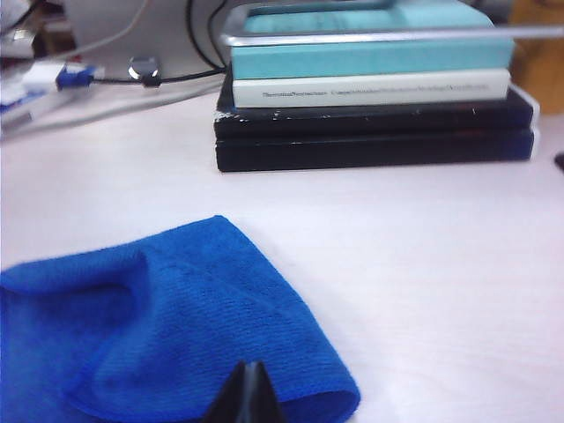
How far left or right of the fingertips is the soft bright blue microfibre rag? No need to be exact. Left by 80 millimetres.
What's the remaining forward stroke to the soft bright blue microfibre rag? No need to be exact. 89 millimetres.
